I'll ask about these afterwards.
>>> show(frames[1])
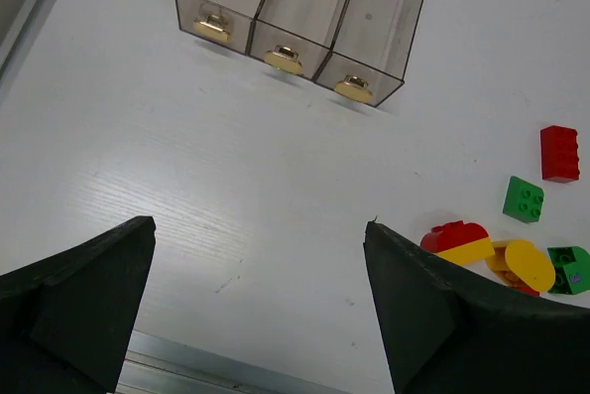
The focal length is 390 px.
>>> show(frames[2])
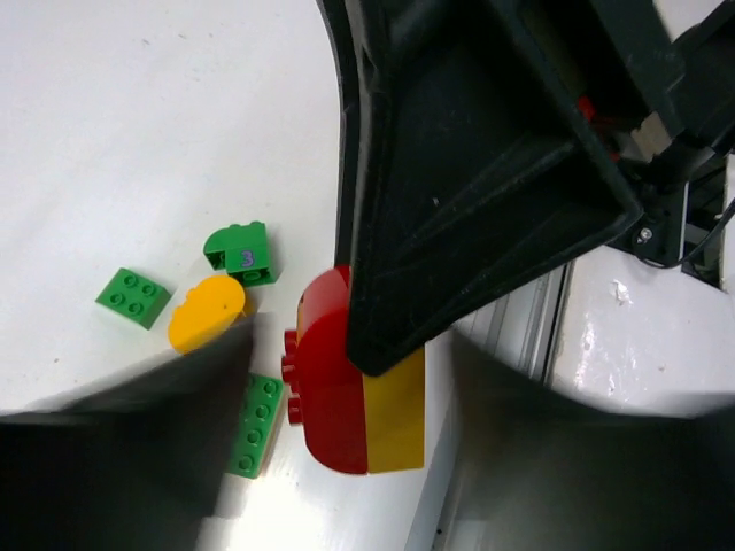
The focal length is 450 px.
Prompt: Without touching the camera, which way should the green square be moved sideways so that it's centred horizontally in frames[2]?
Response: right

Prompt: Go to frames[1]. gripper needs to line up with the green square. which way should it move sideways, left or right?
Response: right

